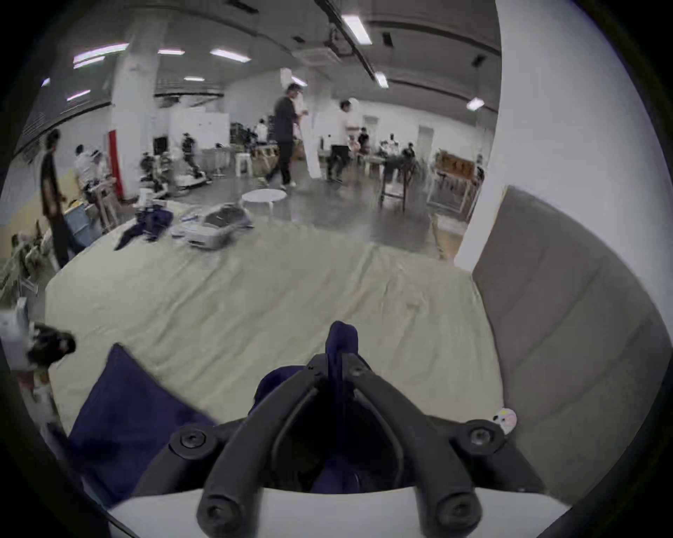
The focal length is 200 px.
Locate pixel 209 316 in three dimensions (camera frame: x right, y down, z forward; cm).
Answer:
(-31.2, 11.4, 41.7)

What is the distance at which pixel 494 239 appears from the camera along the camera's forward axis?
0.533 m

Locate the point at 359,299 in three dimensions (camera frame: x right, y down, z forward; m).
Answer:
(0.063, 0.082, 0.538)

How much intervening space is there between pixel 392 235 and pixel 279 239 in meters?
1.713

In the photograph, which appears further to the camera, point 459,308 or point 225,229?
point 225,229

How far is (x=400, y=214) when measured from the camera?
2.885 metres

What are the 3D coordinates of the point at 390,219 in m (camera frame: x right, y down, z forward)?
(0.758, -0.712, 2.689)

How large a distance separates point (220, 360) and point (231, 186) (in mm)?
3997

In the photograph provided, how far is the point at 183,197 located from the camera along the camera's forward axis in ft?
9.013

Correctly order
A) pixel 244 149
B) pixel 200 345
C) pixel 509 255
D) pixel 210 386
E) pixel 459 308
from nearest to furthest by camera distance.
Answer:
pixel 210 386, pixel 200 345, pixel 509 255, pixel 459 308, pixel 244 149

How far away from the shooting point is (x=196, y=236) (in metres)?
0.606

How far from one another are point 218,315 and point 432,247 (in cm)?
212.4

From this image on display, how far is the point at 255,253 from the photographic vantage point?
664 millimetres

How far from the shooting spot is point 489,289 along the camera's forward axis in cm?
51.1

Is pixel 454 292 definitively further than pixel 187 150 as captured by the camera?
No

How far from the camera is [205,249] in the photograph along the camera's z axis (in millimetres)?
641

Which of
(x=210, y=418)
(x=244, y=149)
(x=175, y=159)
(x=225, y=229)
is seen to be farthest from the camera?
(x=244, y=149)

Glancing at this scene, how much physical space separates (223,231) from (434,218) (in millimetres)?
3118

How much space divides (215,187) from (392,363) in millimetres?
4281

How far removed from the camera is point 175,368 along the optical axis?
0.288 m

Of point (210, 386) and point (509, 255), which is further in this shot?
point (509, 255)

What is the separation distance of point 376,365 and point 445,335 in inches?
8.55

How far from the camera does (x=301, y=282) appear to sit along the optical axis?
56.7cm
